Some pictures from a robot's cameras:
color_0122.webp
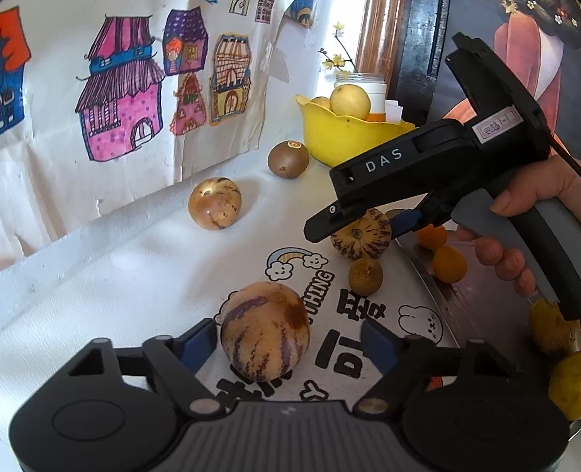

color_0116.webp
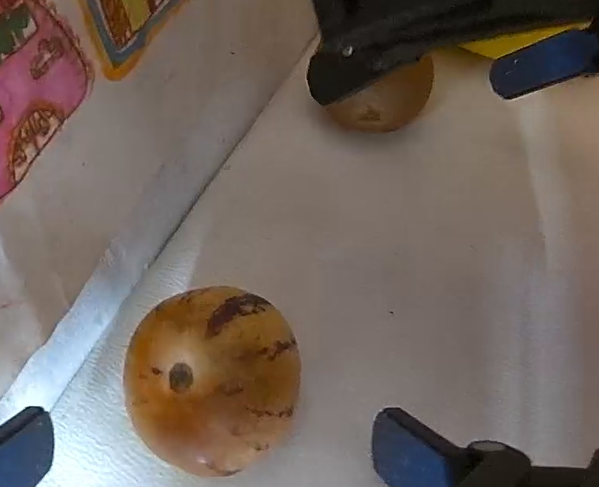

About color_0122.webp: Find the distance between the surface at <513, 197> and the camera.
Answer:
0.122 m from the camera.
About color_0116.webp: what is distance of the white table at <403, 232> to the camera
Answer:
Somewhere near 0.221 m.
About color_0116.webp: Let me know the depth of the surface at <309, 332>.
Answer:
0.190 m, roughly.
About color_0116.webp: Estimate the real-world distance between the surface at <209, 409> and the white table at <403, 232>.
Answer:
My estimate is 0.114 m.
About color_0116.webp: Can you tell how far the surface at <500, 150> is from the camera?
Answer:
That's 0.256 m.
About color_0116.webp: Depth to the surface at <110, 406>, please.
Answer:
The surface at <110, 406> sits about 0.167 m away.
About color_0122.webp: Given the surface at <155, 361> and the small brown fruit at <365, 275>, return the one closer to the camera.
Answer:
The surface at <155, 361>.
